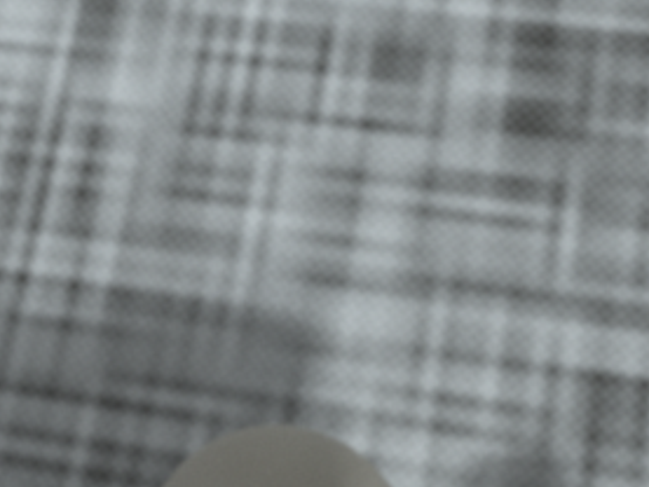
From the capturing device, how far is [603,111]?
205mm

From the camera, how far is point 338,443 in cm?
16.6

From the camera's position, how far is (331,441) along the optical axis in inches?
6.49

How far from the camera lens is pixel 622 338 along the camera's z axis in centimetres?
19.3

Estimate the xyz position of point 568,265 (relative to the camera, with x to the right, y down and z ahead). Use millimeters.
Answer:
(40, 4, 197)

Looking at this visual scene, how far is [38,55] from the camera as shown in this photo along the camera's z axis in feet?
0.706

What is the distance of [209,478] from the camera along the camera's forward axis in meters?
0.156

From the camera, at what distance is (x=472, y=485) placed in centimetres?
18.8

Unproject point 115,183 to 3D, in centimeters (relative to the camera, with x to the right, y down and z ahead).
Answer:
(-3.7, -1.1, 20.7)

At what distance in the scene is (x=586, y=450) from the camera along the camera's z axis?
188 mm

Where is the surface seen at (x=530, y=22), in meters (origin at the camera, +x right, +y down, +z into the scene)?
(0.036, -0.039, 0.211)

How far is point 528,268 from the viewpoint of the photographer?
19.8 cm
